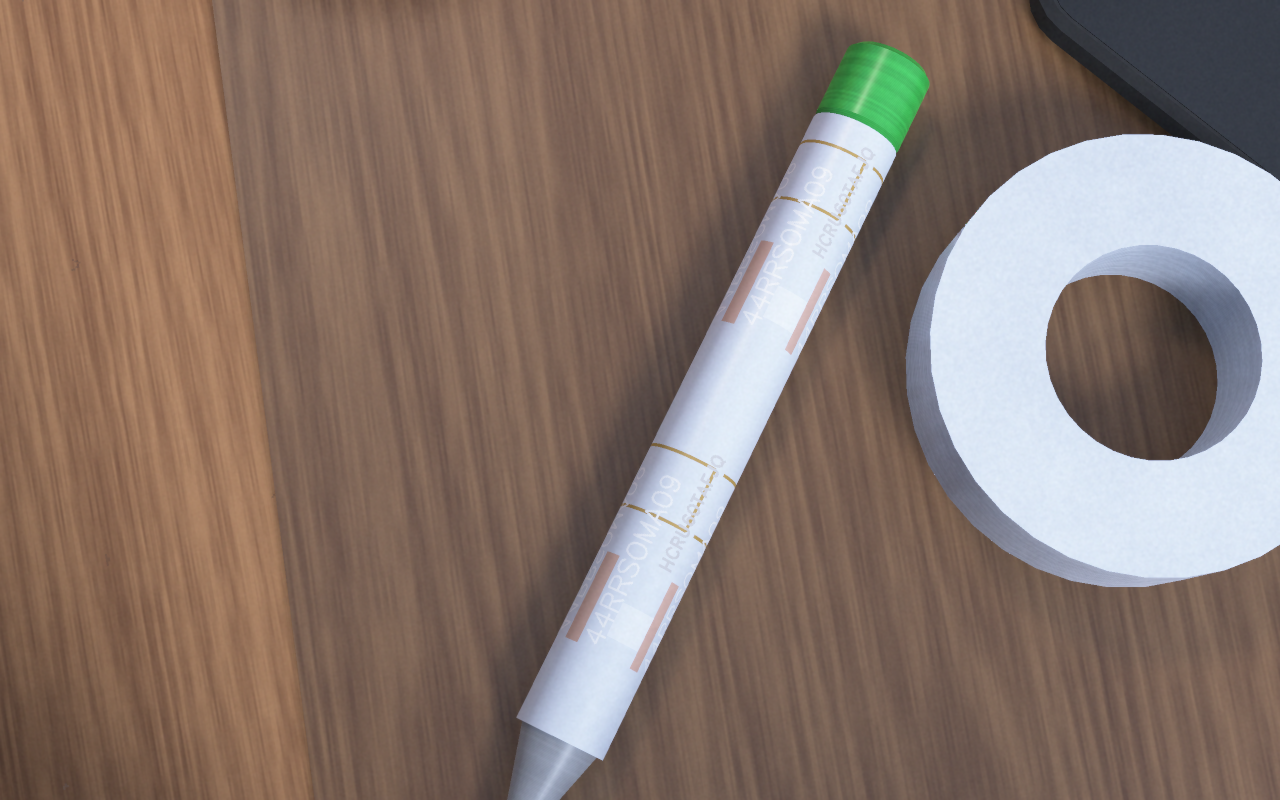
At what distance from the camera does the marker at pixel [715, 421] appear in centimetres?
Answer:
28.4 cm
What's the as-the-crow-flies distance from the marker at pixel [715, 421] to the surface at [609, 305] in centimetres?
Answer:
2.9 cm
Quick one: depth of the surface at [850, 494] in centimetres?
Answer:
29.7 cm
